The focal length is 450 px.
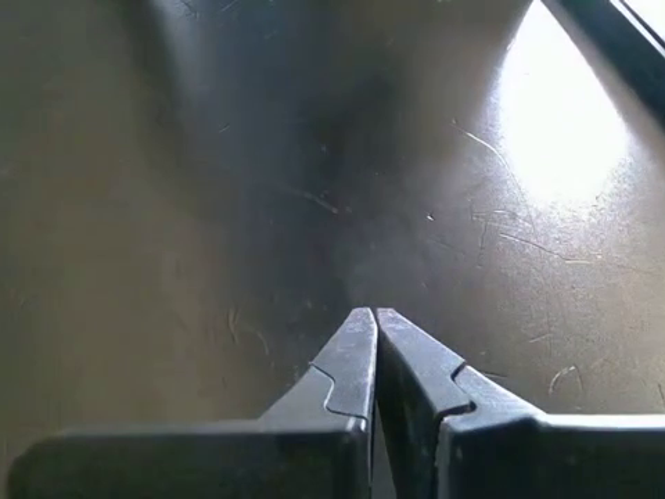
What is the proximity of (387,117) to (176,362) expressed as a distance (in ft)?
0.548

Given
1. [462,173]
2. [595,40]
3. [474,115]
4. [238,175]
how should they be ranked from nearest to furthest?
[238,175]
[462,173]
[474,115]
[595,40]

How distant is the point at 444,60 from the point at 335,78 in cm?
7.6

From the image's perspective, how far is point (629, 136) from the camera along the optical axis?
0.272 metres

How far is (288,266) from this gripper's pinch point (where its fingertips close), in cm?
8.9

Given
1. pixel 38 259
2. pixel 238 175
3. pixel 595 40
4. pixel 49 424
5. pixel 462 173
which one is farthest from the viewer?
pixel 595 40

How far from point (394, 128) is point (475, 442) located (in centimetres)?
21.5

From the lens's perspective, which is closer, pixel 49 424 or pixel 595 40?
pixel 49 424

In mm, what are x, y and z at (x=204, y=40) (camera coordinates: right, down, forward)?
(-75, -122, 262)

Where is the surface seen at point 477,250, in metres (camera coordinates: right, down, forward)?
(0.068, 0.000, 0.210)

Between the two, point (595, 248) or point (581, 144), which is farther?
point (581, 144)

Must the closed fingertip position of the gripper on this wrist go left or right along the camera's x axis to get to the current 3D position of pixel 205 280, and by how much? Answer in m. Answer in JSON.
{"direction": "left", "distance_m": 0.063}

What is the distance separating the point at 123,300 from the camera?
0.174 meters

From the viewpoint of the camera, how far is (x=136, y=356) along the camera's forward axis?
0.163m

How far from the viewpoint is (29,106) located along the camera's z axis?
0.714ft

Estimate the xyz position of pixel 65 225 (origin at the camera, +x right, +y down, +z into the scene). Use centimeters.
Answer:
(-11.1, -1.0, 18.7)

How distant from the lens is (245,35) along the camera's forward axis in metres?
0.270

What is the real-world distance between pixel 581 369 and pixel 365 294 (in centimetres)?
9.5

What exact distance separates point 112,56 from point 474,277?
0.223 meters

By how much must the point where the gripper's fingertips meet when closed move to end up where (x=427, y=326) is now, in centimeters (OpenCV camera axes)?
(2.7, 1.3, 7.7)

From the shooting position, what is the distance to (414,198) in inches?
8.69

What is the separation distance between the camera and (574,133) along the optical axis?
0.870 feet

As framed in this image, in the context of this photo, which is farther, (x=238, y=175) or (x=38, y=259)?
(x=238, y=175)

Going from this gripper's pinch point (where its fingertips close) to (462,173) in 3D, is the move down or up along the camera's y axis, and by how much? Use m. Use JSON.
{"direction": "up", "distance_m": 0.058}

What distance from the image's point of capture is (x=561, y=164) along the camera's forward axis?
249 mm

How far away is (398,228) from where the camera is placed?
0.210m

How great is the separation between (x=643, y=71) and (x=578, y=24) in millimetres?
65
